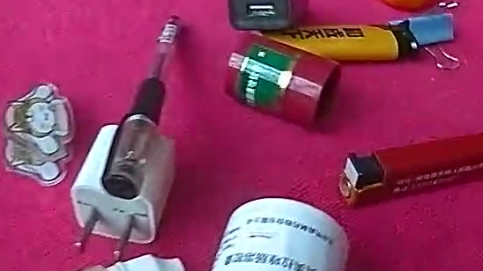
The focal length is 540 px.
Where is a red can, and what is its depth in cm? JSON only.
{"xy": [286, 81], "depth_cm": 20.4}
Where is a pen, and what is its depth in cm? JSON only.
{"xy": [153, 90], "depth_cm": 18.3}
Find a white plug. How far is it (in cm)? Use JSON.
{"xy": [132, 214], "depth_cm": 16.4}
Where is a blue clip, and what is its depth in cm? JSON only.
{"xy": [431, 32], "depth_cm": 26.4}
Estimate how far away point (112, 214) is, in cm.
16.6
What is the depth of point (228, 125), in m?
0.22
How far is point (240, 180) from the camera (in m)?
0.20
